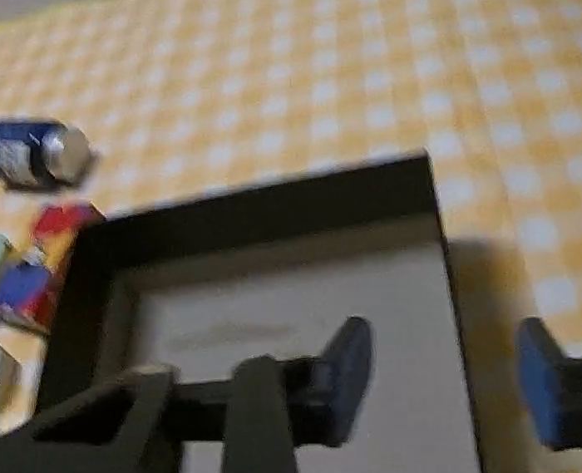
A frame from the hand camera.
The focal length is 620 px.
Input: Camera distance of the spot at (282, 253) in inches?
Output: 13.4 in
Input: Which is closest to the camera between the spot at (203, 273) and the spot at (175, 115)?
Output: the spot at (203, 273)
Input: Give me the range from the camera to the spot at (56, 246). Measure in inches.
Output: 15.3 in
